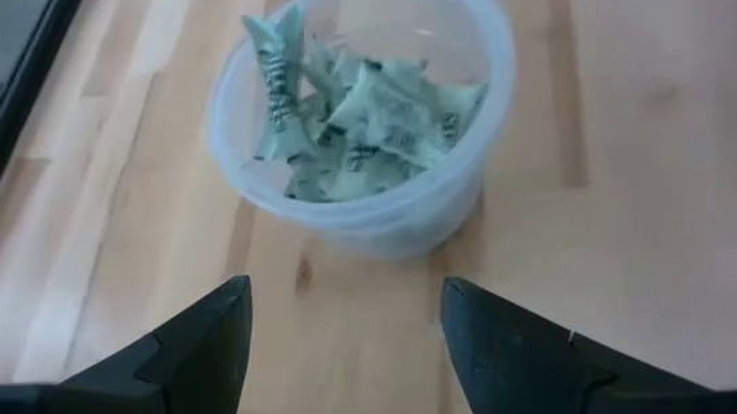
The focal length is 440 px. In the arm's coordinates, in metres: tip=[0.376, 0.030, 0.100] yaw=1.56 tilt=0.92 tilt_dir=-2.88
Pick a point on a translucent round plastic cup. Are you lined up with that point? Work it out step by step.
Translucent round plastic cup: pixel (395, 14)
Spot straight below the gripper: (405, 368)
Offset right in the image ≈ 0.022 m (as if seen from straight overhead; perspective puts the point's pixel left of the landing spot)
Offset up in the image ≈ 0.113 m
Image right, in the arm's axes = (cos(yaw), sin(yaw)) = (cos(1.56), sin(1.56)) = (0.011, 1.000)
Image up, in the arm's axes = (-sin(yaw), cos(yaw)) = (-1.000, 0.011)
Move = offset right * image right + offset up * image up = 0.022 * (0.011, 1.000) + 0.113 * (-1.000, 0.011) = (-0.113, 0.023) m
Target = tip + move = (0.376, 0.030) + (-0.113, 0.023) = (0.263, 0.053) m
Distance to move = sqrt((-0.113)^2 + 0.023^2) = 0.115 m
Lined up (within 0.02 m)? 0.115 >= 0.02, so no
